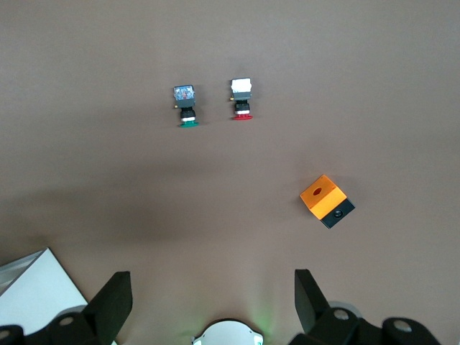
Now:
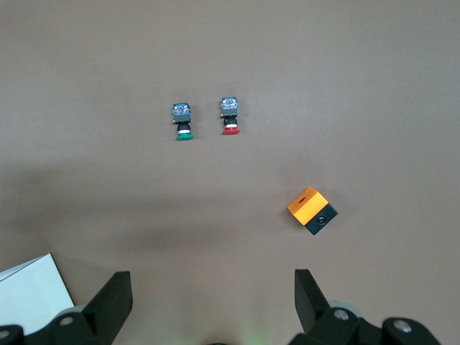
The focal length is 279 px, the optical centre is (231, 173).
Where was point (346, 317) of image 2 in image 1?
on the gripper
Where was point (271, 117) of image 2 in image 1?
[287, 100]
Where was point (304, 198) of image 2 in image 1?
[320, 189]
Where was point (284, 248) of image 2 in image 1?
[294, 234]
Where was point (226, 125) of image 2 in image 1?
[236, 111]
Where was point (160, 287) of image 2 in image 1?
[168, 274]
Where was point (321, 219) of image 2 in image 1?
[338, 213]
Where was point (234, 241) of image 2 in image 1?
[243, 229]
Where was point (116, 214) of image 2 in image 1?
[116, 207]
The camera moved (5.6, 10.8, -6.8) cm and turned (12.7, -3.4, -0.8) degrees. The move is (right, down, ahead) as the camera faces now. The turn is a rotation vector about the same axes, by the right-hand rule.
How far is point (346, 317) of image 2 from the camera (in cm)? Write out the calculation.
Same point in image 1: it moves with the camera, so can't triangulate
Depth ≈ 10.2 cm
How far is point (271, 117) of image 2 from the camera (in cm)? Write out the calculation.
Same point in image 1: (287, 100)
Lens distortion: small
Corrected for the turn = (287, 100) rotated by (-12.7, 3.4, 0.8) degrees = (303, 164)
Parallax in y = 164 − 117 = 47 px
Pixels from centre = 164 − 173 = -9 px
Depth = (focal length × move down − pixels from centre × move ahead) / parallax = (279 × 10.8 − (-9) × (-6.8)) / 47 = (3013.2 − 61.2) / 47 = 2952 / 47 = 62.8 cm
